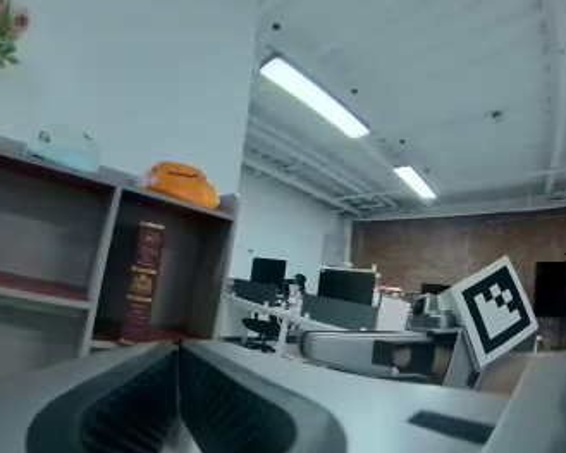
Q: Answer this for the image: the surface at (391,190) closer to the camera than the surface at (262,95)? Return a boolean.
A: False
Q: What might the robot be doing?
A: Possibly approaching a shelf
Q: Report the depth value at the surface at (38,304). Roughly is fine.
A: 0.3 m
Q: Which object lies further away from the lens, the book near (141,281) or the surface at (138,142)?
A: The surface at (138,142)
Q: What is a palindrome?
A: A palindrome is a word or phrase that reads the same forwards and backwards.
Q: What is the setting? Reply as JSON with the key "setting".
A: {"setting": "office"}
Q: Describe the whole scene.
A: A gripper with dark ridged fingers is at the bottom of the view, with a grey shelf unit holding a dark red book on the left. A light blue item and an orange item sit on top of the shelf. Behind are desks with monitors, a black-and-white square marker, a brick wall and ceiling lights.
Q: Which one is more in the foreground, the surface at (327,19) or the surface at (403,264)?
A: The surface at (327,19)
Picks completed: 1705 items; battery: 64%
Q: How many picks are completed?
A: 1705 items have been picked.
